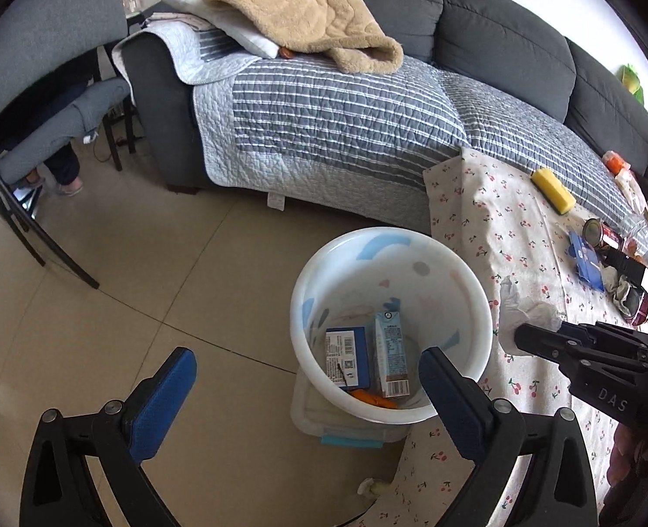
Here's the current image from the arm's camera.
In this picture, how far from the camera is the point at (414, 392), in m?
Depth: 0.293 m.
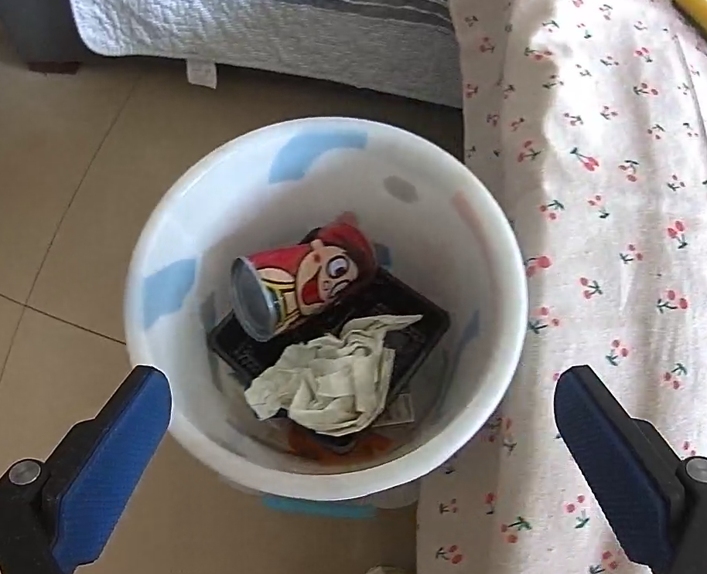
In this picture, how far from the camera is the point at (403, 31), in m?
Depth: 0.426 m.
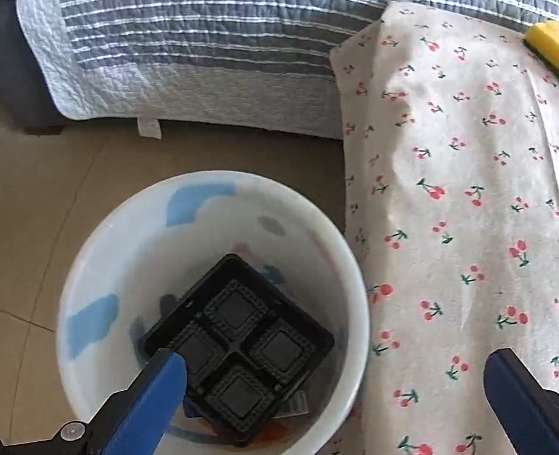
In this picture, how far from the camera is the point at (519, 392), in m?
Depth: 0.070 m.
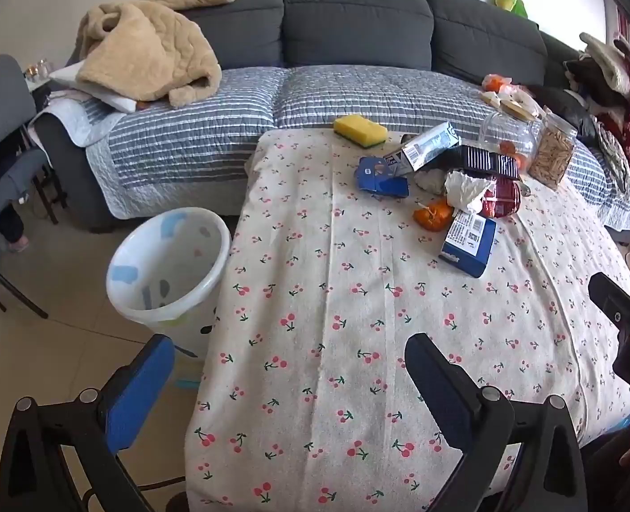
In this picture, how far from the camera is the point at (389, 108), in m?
Depth: 0.506 m.
